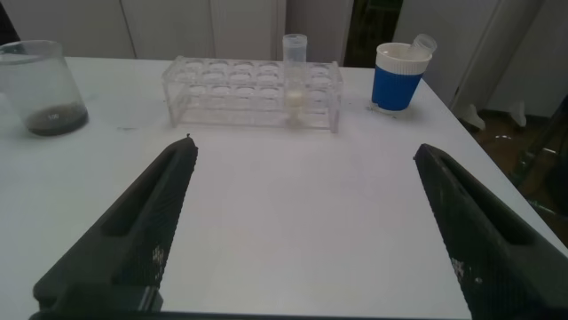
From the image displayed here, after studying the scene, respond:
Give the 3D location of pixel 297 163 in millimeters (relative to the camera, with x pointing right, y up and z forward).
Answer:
(19, 0, 360)

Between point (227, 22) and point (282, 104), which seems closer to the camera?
point (282, 104)

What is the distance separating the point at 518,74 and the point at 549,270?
7.128 feet

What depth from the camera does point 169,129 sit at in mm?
408

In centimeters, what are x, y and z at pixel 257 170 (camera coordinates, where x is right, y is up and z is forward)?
(-2.9, -0.8, 34.7)

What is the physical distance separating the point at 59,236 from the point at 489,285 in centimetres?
32.9

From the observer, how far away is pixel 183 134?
399mm

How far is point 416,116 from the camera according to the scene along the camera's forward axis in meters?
0.456

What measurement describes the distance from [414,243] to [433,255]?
1.9cm

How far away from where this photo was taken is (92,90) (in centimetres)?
49.5

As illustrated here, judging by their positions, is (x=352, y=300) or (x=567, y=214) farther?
(x=567, y=214)

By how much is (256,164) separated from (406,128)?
235 mm

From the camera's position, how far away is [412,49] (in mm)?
417

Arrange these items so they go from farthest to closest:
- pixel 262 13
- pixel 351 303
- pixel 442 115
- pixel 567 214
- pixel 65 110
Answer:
pixel 567 214
pixel 262 13
pixel 442 115
pixel 65 110
pixel 351 303

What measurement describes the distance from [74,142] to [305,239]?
331 millimetres

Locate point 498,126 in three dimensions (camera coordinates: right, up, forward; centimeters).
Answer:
(132.0, 22.3, 174.2)

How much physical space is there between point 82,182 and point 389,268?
0.336 metres

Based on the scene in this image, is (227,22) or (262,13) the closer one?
(262,13)

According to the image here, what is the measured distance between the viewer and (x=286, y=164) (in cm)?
35.8

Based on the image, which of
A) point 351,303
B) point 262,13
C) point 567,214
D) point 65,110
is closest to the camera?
point 351,303

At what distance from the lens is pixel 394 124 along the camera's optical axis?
1.427 ft

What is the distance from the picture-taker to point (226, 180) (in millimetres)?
333

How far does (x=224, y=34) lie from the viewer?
49.34 inches
